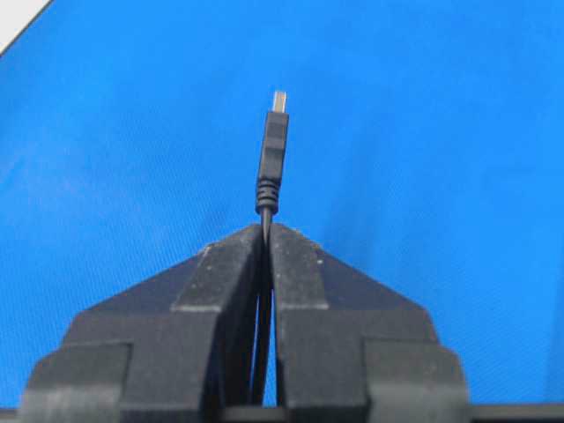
- Between the point at (157, 344) and the point at (553, 103), how much farther out is the latter?
A. 9.9 cm
B. 22.4 cm
C. 14.9 cm
- B
- What's the z-distance of the point at (12, 206) from the camera?
A. 43.3 cm
B. 26.4 cm
- B
- The point at (388, 397) and the point at (210, 140): which of them is farther from the lens?
A. the point at (388, 397)
B. the point at (210, 140)
- B
- How far back from the lens is the point at (120, 312)?
A. 4.7 cm
B. 2.7 cm
C. 8.2 cm
D. 1.5 cm
- C
- How far apart, point to point, are the point at (120, 312) and the point at (12, 206)?
A. 38.5 cm
B. 71.2 cm
C. 20.9 cm
- C
- From where this photo was taken, how far away is the point at (346, 359)?
A. 7.3 cm
B. 3.5 cm
- A
- Could you tell me how far apart the point at (157, 344) and the point at (346, 359) really are?
A. 2.5 cm
B. 16.2 cm
C. 4.6 cm
D. 8.6 cm
- A
